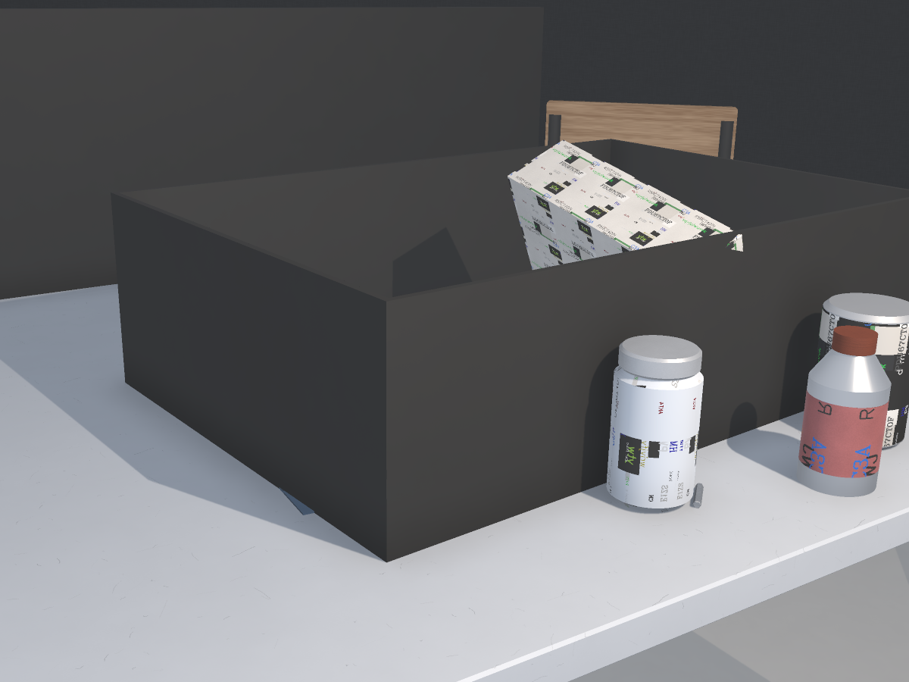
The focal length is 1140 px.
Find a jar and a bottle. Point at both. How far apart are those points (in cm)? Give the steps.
Jar: pixel (654, 423), depth ≈ 75.8 cm
Bottle: pixel (844, 417), depth ≈ 79.5 cm
Gap in the image plane ≈ 14.0 cm
Depth gap = 79.5 − 75.8 = 3.7 cm
Straight-line distance = √(gap in the image plane² + depth gap²) = √(14.0² + 3.7²) = 14.5 cm
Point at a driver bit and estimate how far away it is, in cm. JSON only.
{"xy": [698, 495], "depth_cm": 79.8}
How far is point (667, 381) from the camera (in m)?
0.753
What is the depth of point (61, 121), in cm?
123.2
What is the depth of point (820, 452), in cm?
81.2
